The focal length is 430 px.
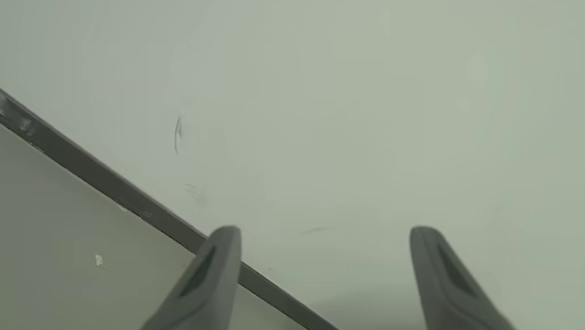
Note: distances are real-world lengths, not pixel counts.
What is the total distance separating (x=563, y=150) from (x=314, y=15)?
14.97 inches

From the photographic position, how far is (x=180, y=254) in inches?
27.18

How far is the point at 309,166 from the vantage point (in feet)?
2.015

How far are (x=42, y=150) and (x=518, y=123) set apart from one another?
64.7 centimetres

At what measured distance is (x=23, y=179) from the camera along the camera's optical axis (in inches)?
22.46

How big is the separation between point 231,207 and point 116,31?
29.0cm

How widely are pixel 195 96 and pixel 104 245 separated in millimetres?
239

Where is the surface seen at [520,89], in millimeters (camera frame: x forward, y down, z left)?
(514, -95, -286)

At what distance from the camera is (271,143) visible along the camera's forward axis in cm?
60.1

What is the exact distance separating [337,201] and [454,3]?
316 millimetres

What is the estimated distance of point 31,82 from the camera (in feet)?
1.912

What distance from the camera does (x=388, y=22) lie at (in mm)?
492

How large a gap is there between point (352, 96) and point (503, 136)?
213mm

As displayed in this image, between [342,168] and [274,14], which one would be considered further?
[342,168]

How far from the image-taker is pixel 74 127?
2.020 ft

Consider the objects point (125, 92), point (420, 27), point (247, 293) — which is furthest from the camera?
point (247, 293)

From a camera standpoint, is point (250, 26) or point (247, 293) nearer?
point (250, 26)

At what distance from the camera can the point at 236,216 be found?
679 mm

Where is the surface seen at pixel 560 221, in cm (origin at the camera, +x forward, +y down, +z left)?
(61.8, 8.7, -41.3)

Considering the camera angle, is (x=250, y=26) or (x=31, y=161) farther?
(x=31, y=161)

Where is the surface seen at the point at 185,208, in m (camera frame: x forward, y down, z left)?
(0.681, 0.069, 0.167)

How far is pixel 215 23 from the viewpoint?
51.6cm

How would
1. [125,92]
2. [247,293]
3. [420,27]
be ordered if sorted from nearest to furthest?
[420,27], [125,92], [247,293]
